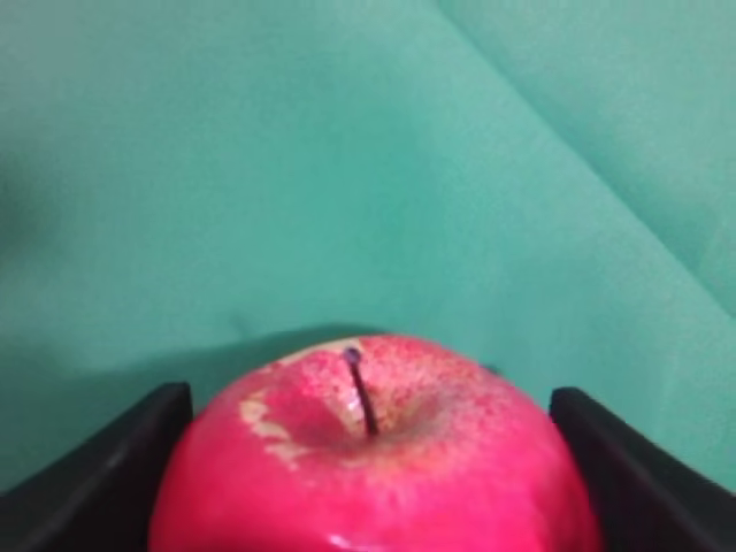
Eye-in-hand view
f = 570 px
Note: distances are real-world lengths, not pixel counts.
What's the length of the vector from the spot at pixel (560, 155) to the spot at pixel (568, 343)? Use a full sentence.
The estimated distance from the spot at pixel (568, 343) to the spot at pixel (560, 155) is 4.3 cm.

Find the apple. Give the pixel, then the depth in cm.
(375, 454), 8.4 cm

